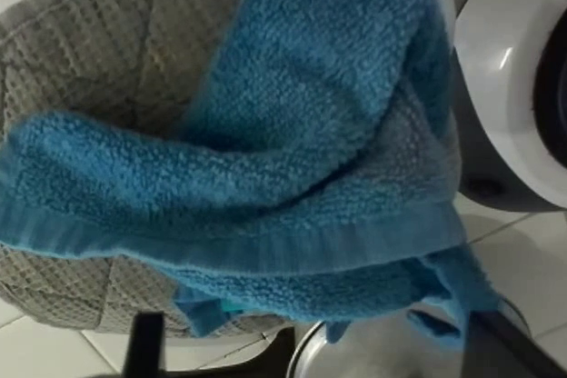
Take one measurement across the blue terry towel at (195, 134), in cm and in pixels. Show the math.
Physical size ≈ 14.9 cm
Edge pixels: (4, 144), (452, 122)
Apparent size = √((452 - 4)² + (144 - 122)²) = 449 px
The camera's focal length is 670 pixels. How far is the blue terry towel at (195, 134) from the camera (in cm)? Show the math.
Depth = focal length · physical size / apparent size = 670 · 14.9 / 449 = 22.2 cm
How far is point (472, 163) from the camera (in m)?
0.39
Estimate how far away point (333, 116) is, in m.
0.20
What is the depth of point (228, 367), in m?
0.47
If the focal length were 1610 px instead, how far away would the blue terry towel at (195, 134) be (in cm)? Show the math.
Depth = focal length · physical size / apparent size = 1610 · 14.9 / 449 = 53.4 cm
